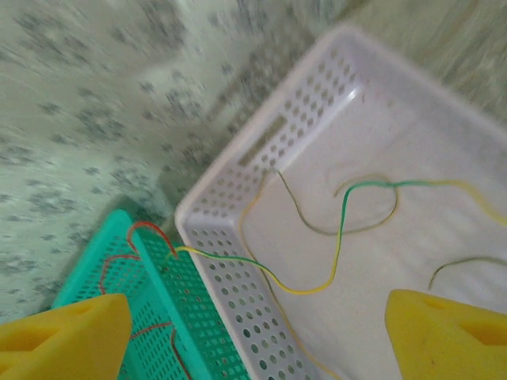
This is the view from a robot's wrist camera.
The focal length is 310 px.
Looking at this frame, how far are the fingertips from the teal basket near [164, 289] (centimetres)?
23.2

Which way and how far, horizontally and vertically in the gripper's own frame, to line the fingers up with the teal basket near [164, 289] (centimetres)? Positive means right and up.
(-8.8, -14.3)

